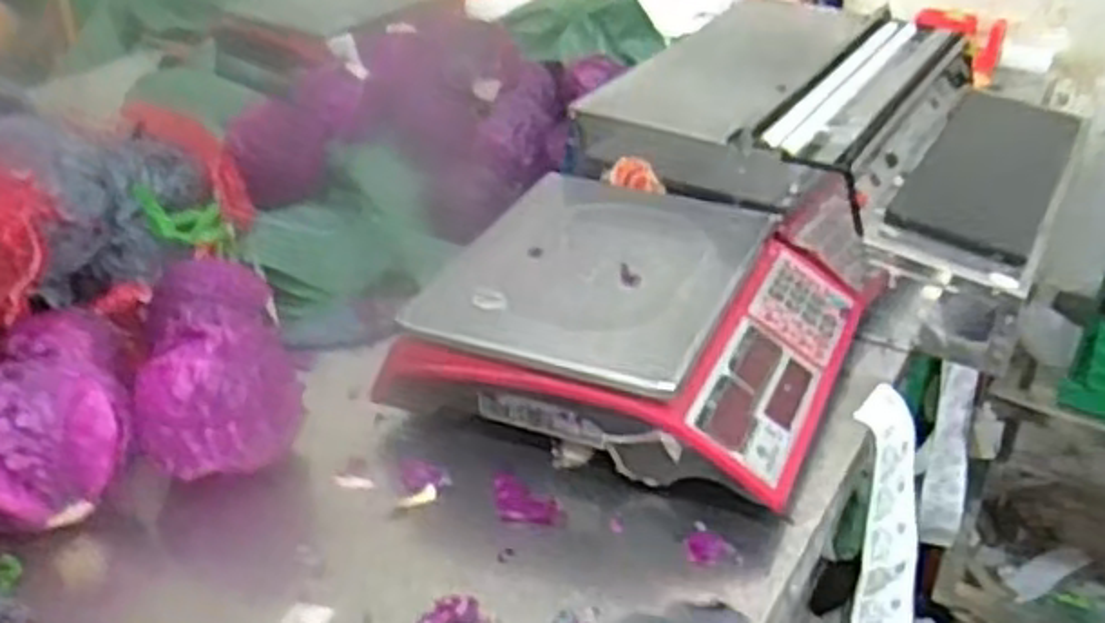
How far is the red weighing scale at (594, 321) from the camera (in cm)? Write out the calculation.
Endpoints: (390, 348), (850, 348)
Physical size: about 37.9 cm
Apparent size = 850 - 390 = 460 px
Focal length: about 1080 px
Depth = focal length * physical size / apparent size = 1080 * 37.9 / 460 = 89.0 cm
